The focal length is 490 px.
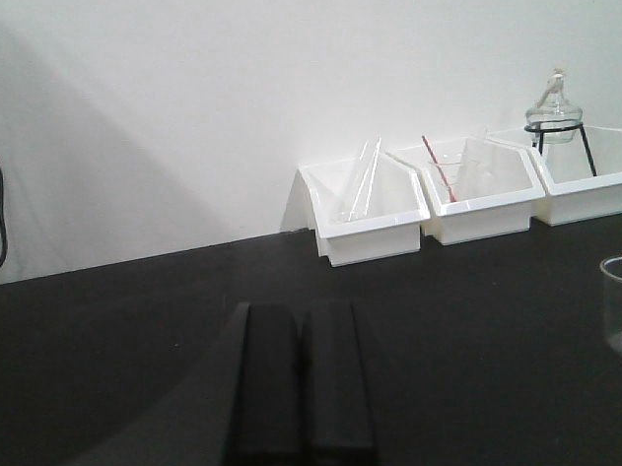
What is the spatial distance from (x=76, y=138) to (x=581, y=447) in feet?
2.574

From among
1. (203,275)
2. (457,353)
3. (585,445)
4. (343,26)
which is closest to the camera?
(585,445)

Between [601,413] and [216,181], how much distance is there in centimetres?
64.6

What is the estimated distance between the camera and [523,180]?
0.703 metres

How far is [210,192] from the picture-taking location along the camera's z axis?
849 mm

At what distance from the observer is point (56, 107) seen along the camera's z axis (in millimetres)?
775

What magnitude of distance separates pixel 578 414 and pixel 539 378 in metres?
0.046

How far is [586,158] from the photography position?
31.22 inches

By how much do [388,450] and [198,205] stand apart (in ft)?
2.662

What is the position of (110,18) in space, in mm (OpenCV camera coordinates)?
(-312, -336, 747)

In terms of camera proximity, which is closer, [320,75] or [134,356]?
[134,356]

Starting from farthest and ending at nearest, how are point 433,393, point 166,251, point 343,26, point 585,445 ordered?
point 166,251 → point 343,26 → point 433,393 → point 585,445

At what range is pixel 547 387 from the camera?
0.403m

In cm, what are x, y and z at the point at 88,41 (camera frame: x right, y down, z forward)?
(-35.0, -30.1, 75.3)

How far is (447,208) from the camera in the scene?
2.197ft

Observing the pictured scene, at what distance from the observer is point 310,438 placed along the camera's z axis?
0.076m

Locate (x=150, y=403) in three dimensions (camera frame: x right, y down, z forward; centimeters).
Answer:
(-15.0, 15.9, 46.4)

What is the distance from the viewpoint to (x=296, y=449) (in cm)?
7.5

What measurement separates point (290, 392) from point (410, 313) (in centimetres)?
47.6

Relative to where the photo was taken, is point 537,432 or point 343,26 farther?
point 343,26

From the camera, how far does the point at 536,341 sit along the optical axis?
0.465 m

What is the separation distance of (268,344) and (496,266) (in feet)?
1.893

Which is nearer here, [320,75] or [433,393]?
[433,393]
